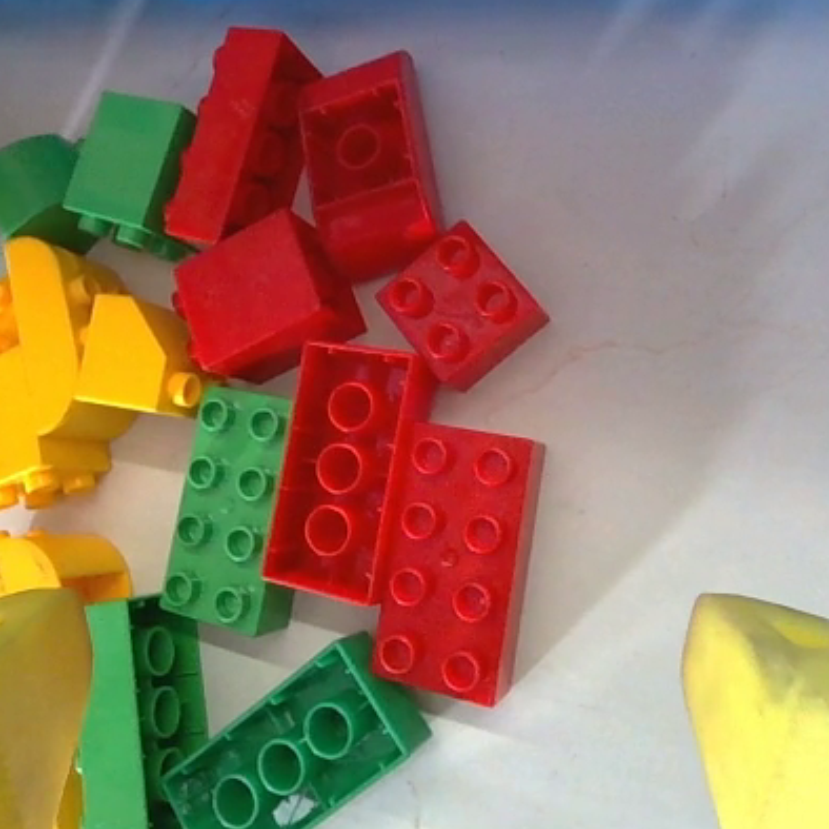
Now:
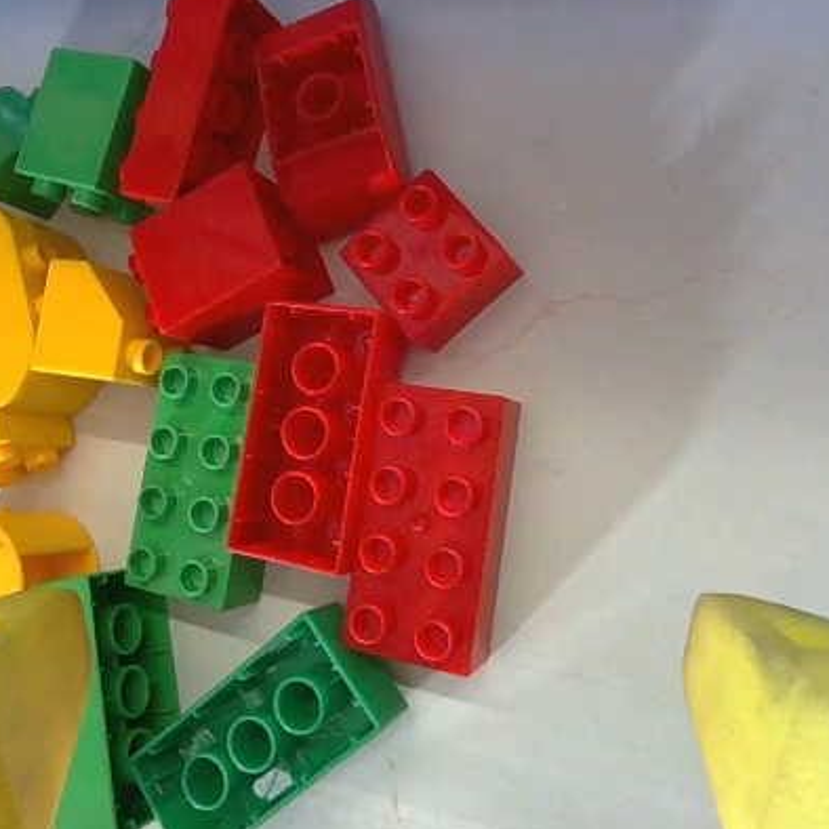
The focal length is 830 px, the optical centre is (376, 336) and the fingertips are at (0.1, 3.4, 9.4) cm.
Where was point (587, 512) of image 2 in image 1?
[608, 551]
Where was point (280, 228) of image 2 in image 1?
[318, 270]
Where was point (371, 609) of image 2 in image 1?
[400, 639]
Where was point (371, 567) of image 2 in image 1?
[401, 598]
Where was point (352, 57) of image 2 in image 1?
[391, 110]
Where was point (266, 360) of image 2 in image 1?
[303, 397]
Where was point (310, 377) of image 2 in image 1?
[345, 415]
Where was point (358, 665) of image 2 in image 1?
[386, 693]
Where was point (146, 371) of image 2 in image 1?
[186, 403]
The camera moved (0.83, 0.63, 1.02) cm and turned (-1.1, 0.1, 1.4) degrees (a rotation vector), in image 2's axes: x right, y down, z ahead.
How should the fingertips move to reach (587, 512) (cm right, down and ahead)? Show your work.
In image 1: (608, 551)
Lens distortion: small
Without the rotation = (608, 551) rotated by (1.1, -0.1, -1.4) degrees = (610, 528)
Shift in x = 610 - 587 = 23 px
Pixels from centre = 610 - 376 = 234 px
Depth = (focal length · move right - pixels from centre · move ahead) / shift = (830 · 0.83 - 234 · 1.02) / 23 = (688.9 - 238.68) / 23 = 450.22 / 23 = 19.6 cm
Right of the camera = (x - centre x) · depth / focal length = (587 - 376) · 19.6 / 830 = 5.0 cm
Down from the camera = (y - centre y) · depth / focal length = (512 - 336) · 19.6 / 830 = 4.2 cm
From the fingertips = (right, down, depth) - fingertips = (5.0, 4.2, 19.6) - (0.1, 3.4, 9.4) = (4.9, 0.8, 10.2) cm
Is that point where the fingertips would close? no
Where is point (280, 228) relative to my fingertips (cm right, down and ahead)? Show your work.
In image 1: (318, 270)
Lens distortion: small
Without the rotation = (318, 270) rotated by (1.1, -0.1, -1.4) degrees = (315, 255)
Shift in x = 315 - 280 = 35 px
Pixels from centre = 315 - 376 = -61 px
Depth = (focal length · move right - pixels from centre · move ahead) / shift = (830 · 0.83 - (-61) · 1.02) / 35 = (688.9 - (-62.22)) / 35 = 751.12 / 35 = 21.5 cm
Right of the camera = (x - centre x) · depth / focal length = (280 - 376) · 21.5 / 830 = -2.5 cm
Down from the camera = (y - centre y) · depth / focal length = (228 - 336) · 21.5 / 830 = -2.8 cm
From the fingertips = (right, down, depth) - fingertips = (-2.5, -2.8, 21.5) - (0.1, 3.4, 9.4) = (-2.6, -6.2, 12.1) cm
Is that point where the fingertips would close? no
